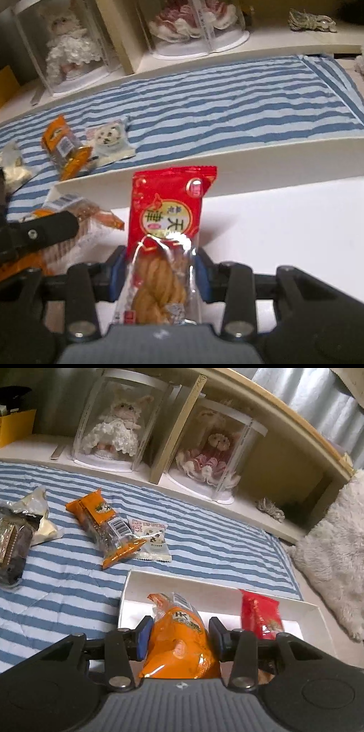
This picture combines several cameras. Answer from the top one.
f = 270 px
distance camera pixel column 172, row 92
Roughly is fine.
37 centimeters
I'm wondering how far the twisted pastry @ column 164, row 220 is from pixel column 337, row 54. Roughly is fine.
46 centimeters
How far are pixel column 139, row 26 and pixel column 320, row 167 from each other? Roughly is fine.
42 centimeters
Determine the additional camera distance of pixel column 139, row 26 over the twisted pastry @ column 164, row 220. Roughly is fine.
31 centimeters
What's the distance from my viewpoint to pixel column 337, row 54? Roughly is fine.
38 centimeters
